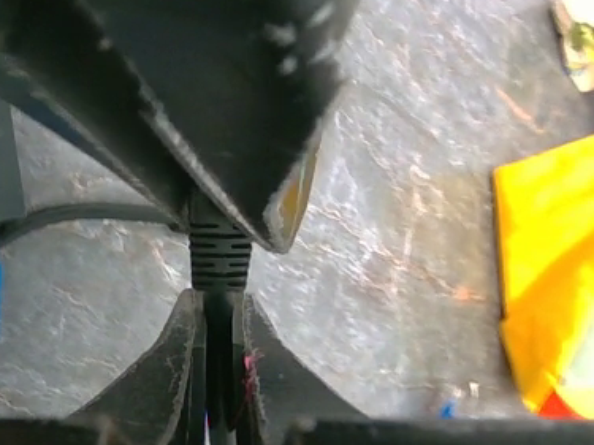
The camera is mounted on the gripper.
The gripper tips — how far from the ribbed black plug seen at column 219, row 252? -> 34 millimetres.
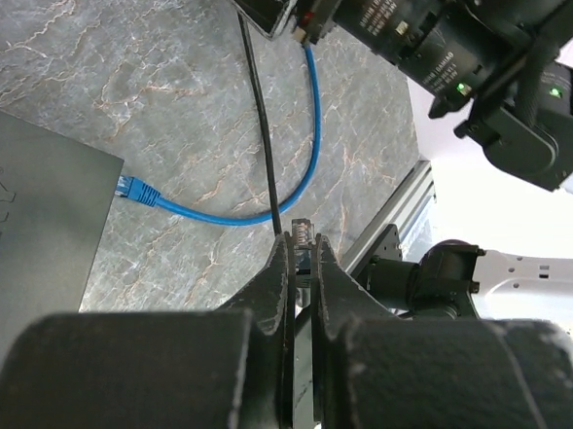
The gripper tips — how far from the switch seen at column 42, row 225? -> 134 millimetres.
